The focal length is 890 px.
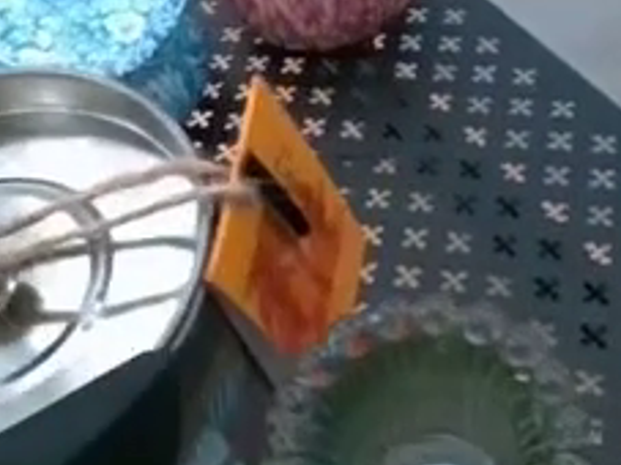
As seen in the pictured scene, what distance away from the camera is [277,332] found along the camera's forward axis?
0.137 metres

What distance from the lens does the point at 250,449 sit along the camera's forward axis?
0.148m

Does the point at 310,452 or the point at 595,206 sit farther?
the point at 595,206

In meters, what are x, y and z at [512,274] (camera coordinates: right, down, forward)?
(0.049, 0.010, 0.212)

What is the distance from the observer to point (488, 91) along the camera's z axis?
0.246 meters

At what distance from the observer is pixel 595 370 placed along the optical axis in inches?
7.68

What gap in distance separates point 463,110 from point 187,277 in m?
0.141

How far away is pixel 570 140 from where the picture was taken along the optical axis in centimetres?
23.2

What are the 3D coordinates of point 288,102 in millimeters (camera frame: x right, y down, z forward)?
(-6, -37, 257)

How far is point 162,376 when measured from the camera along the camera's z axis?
9.9 cm

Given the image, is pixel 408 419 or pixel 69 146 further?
pixel 69 146

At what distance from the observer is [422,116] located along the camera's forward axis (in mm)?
245

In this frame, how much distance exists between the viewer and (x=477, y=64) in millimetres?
253

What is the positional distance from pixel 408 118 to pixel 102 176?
12.6 cm

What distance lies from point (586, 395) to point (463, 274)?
41 millimetres

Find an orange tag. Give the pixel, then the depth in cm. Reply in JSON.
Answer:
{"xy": [294, 233], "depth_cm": 14.4}

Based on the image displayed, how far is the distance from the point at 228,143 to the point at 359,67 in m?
0.045
